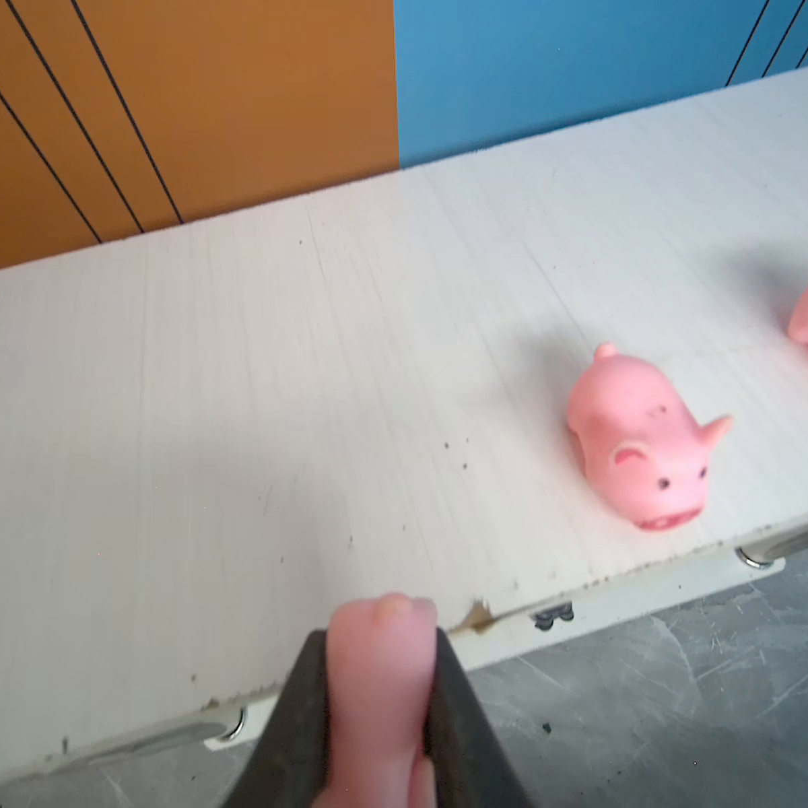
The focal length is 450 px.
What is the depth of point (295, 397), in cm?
16.7
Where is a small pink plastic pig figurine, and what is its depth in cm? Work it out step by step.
Pixel: (646, 447)
Opposite edges: (604, 497), (675, 391)
Size in pixels = sqrt((675 - 604)**2 + (497 - 391)**2) = 128 px
Actual size ~ 3.4 cm
Depth = focal length * actual size / size in pixels = 450 * 3.4 / 128 = 12.0 cm
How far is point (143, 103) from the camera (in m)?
0.329
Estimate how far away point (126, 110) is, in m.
0.330
